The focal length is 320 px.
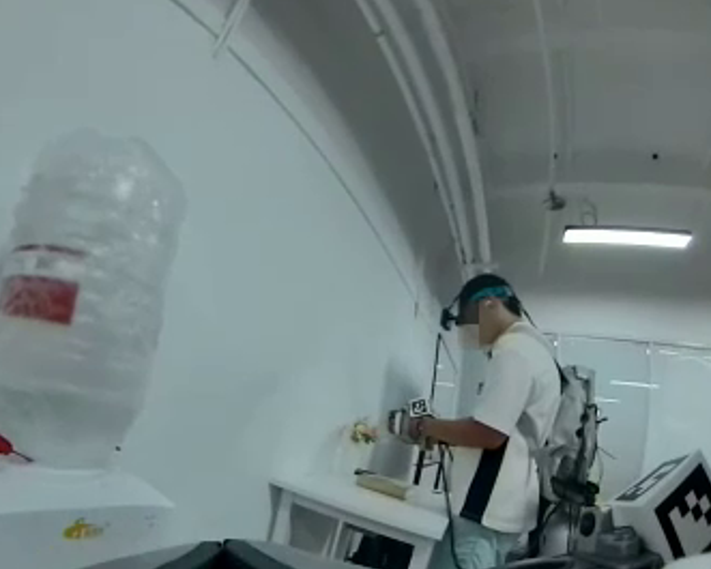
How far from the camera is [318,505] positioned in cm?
95.3

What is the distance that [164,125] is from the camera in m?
0.763

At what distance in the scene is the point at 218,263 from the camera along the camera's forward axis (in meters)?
0.890

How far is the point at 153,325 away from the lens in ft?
1.395

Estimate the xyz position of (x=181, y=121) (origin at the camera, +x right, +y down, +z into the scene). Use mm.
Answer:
(-441, -489, 823)

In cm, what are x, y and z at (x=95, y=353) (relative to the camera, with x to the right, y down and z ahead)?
(-32.0, 7.3, 31.3)

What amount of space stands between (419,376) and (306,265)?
7.394 feet

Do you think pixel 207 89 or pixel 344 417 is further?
pixel 344 417

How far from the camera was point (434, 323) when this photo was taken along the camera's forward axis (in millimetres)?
3924

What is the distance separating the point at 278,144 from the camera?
1.264 m

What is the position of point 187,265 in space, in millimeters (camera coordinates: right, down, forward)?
(-423, -68, 783)

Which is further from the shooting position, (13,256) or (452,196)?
(452,196)

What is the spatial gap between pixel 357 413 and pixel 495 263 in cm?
250.8

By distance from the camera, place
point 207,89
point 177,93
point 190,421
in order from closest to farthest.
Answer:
point 190,421 → point 177,93 → point 207,89

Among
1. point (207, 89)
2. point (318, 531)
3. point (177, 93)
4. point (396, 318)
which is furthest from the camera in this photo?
point (396, 318)

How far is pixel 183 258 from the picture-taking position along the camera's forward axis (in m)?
0.772

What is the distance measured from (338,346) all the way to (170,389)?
0.983 metres

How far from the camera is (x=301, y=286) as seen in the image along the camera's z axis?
130.5 centimetres

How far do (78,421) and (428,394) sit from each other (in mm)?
3590

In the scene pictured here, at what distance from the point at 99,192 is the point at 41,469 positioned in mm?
393

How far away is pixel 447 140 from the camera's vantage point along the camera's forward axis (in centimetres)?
229.4

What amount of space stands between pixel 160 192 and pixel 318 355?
107.8 centimetres

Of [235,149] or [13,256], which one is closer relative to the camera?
[13,256]
